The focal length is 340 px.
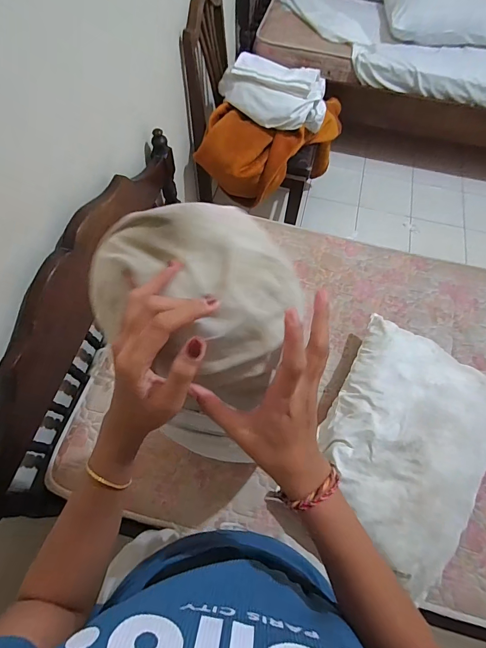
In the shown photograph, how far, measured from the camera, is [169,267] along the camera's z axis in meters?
0.28

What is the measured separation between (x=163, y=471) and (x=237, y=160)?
3.730ft

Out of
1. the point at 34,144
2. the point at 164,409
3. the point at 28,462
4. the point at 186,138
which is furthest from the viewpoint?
the point at 186,138

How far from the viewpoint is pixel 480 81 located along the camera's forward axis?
5.705 ft

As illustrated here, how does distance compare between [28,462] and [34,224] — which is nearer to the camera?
[34,224]

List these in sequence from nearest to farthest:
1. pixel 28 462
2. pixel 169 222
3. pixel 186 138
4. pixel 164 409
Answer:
1. pixel 164 409
2. pixel 169 222
3. pixel 28 462
4. pixel 186 138

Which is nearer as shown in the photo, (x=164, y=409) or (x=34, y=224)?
(x=164, y=409)

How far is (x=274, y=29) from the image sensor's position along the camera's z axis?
5.805 ft

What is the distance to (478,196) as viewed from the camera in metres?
2.03

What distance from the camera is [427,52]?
180.4 centimetres

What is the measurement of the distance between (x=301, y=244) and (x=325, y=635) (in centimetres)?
107.3

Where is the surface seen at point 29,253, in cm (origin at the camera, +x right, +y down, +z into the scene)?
(-44.3, -14.7, 71.3)

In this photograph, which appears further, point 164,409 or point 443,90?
point 443,90

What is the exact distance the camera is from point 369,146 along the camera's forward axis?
2114 millimetres

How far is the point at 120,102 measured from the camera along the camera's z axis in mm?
898

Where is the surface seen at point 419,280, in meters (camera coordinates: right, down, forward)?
(0.583, -0.145, 1.136)

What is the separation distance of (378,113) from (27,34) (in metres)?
1.86

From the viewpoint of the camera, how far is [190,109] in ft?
4.38

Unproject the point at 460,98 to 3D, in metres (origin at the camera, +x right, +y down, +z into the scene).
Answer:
(1.118, -1.161, 1.766)

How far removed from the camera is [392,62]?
5.675 ft

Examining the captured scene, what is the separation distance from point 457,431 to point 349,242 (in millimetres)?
694

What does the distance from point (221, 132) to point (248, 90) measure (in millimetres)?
178

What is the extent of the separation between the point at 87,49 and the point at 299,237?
755mm
